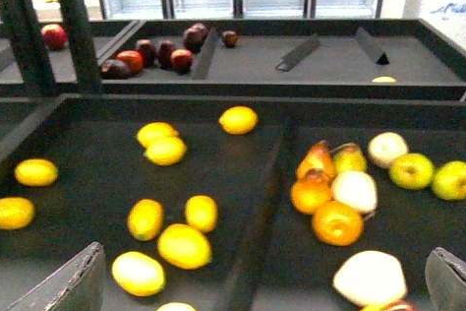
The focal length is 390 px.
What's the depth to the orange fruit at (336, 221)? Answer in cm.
Depth: 64.6 cm.
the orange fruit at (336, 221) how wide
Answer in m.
I'd say 0.080 m.
